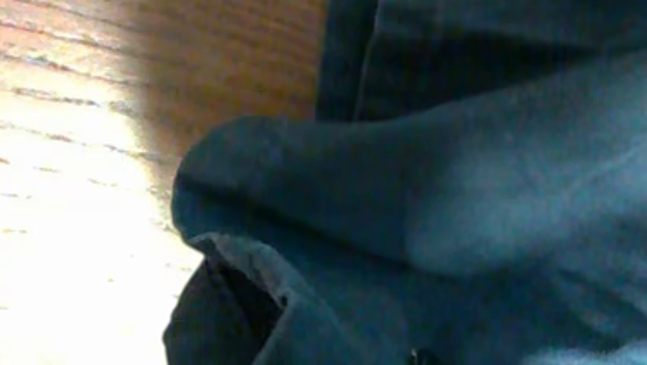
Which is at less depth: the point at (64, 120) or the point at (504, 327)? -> The point at (64, 120)
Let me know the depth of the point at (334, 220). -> 12.8 cm
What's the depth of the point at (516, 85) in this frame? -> 12.1 cm
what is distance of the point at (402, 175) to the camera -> 12.4 cm
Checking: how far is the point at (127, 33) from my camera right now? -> 11.3 cm
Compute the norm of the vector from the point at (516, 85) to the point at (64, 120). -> 9.3 cm
